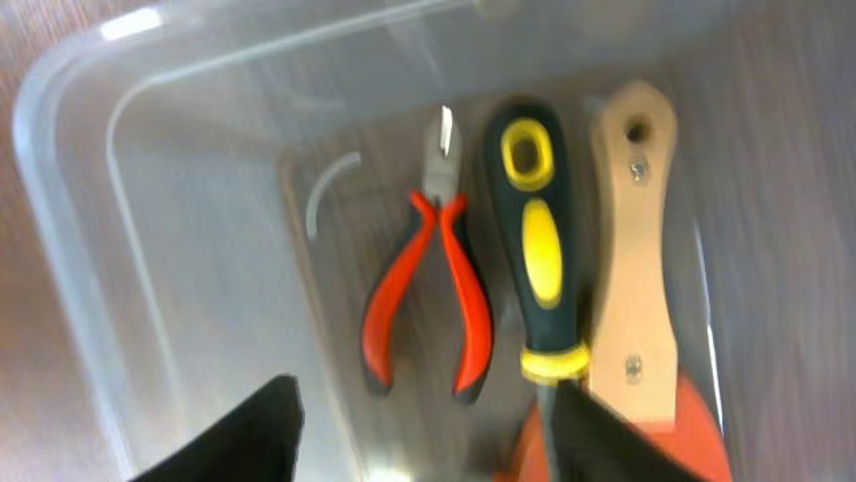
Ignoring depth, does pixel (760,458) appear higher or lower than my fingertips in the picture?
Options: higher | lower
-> lower
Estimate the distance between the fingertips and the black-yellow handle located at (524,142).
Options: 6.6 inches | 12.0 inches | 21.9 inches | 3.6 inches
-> 3.6 inches
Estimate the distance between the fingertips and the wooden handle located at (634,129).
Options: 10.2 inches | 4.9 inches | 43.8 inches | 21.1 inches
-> 4.9 inches
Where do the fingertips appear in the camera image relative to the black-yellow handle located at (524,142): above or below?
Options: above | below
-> below
